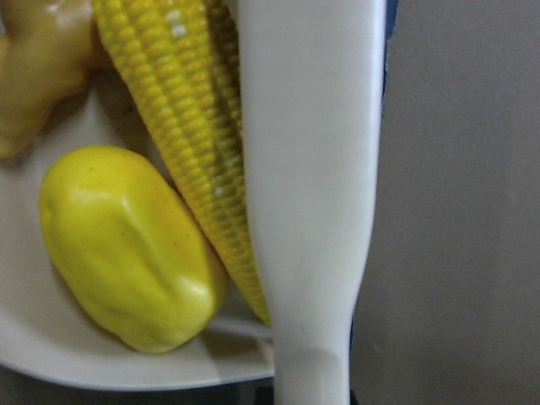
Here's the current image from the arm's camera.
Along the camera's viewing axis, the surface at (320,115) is 10.6cm out.
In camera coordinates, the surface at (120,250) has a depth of 15.2cm.
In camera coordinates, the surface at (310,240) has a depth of 11.4cm.
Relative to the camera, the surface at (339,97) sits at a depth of 10.5cm.
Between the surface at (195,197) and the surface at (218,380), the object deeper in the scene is the surface at (218,380).
